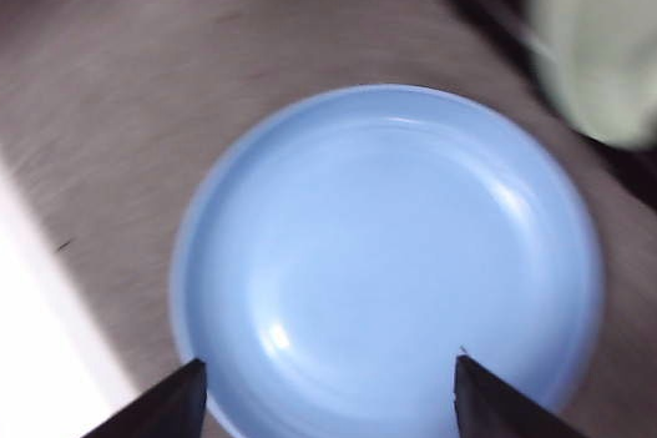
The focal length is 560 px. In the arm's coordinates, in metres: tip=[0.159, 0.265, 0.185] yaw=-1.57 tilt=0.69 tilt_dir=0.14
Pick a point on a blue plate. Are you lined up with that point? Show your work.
Blue plate: at (387, 230)
Spot straight below the gripper: (366, 403)
Offset right in the image ≈ 0.012 m
Offset up in the image ≈ 0.087 m
Image right, in the arm's axes = (cos(yaw), sin(yaw)) = (cos(-1.57), sin(-1.57)) = (0.001, -1.000)
Image up, in the arm's axes = (-sin(yaw), cos(yaw)) = (1.000, 0.001)
Move = offset right × image right + offset up × image up = 0.012 × (0.001, -1.000) + 0.087 × (1.000, 0.001) = (0.087, -0.012) m
Target = tip + move = (0.159, 0.265) + (0.087, -0.012) = (0.246, 0.253) m
Length of the move = √(0.087² + (-0.012)²) = 0.088 m
Lined up (within 0.02 m)? 0.088 ≥ 0.02, so no
